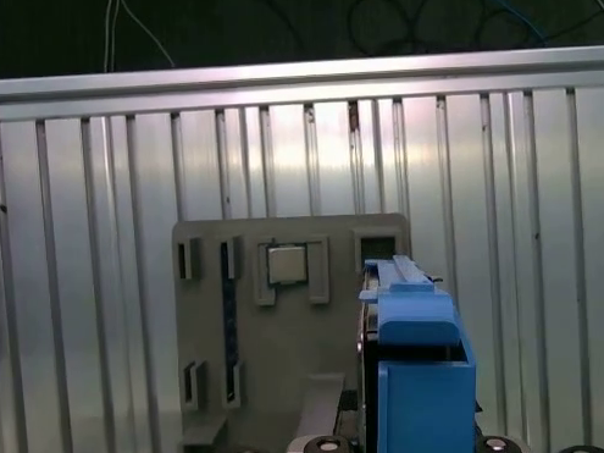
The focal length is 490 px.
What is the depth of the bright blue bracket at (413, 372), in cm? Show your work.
True span ≈ 2.1 cm
Opposite edges: (378, 376), (474, 367)
Span in the image = √((474 - 378)² + (376 - 367)²) = 96 px
Depth = focal length × true span / span in the image = 490 × 2.1 / 96 = 10.7 cm
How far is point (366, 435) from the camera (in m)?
0.11
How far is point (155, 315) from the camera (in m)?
0.44
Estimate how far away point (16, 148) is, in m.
0.43
